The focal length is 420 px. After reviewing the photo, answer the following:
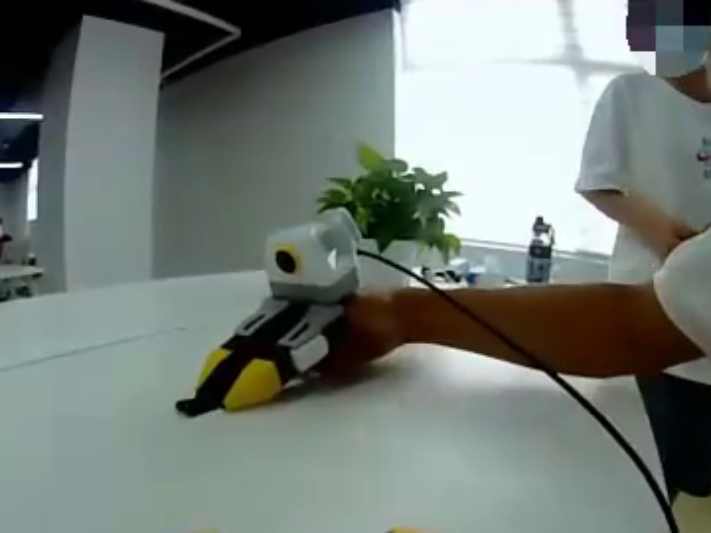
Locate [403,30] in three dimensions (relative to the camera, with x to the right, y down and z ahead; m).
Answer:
(0.385, -1.627, 2.528)

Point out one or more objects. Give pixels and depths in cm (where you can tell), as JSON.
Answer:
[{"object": "bottle", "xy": [546, 253], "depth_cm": 120.9}, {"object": "potted plant", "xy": [394, 204], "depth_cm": 98.3}, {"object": "dark buckle", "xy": [192, 407], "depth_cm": 27.5}, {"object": "cable", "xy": [569, 389]}]

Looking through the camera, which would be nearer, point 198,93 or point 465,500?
point 465,500

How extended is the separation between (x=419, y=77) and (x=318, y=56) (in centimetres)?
72.5

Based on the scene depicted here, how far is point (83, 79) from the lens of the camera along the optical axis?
78.34 inches

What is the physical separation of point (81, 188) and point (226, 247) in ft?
4.178

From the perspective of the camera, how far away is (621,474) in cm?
21.3

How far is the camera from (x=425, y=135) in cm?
252.6

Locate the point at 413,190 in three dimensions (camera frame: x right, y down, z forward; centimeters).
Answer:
(14.5, -18.8, 100.9)

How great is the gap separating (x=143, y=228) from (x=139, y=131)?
0.656m

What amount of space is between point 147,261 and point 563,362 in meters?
2.683

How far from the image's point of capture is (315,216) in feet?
9.110

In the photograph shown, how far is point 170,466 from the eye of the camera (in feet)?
0.665

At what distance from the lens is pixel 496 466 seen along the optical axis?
230mm

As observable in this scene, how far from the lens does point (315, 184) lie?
2.760 meters

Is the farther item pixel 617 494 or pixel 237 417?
pixel 237 417

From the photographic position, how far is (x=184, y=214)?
3.363m

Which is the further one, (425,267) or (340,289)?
(425,267)
